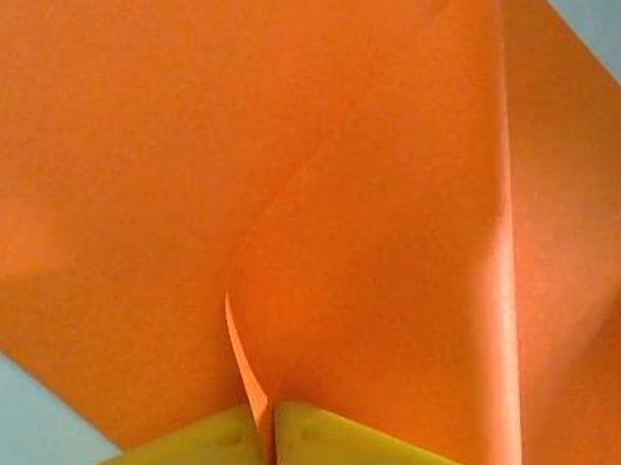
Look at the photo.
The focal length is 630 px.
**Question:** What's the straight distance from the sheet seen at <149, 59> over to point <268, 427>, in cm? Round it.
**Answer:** 5

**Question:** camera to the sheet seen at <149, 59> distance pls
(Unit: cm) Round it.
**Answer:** 9

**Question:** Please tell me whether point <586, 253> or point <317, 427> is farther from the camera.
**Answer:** point <586, 253>

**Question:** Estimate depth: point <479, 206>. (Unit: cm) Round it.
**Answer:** 10

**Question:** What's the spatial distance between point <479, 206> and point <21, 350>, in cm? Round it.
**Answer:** 7

